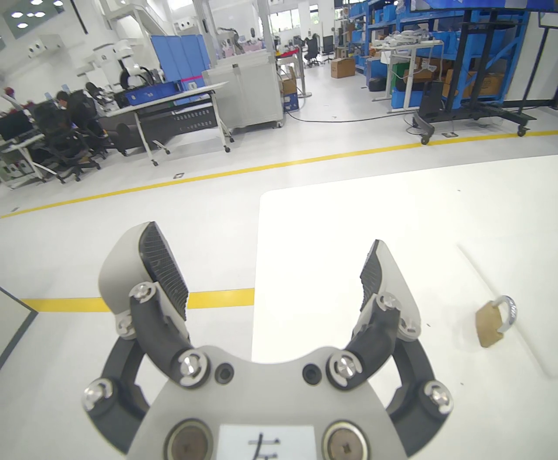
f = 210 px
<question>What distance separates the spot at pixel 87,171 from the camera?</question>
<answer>300 centimetres</answer>
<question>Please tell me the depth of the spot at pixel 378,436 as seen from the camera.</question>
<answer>5 centimetres</answer>
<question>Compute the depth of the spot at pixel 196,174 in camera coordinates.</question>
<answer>223 centimetres</answer>
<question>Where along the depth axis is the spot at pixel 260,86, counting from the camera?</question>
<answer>266 centimetres</answer>
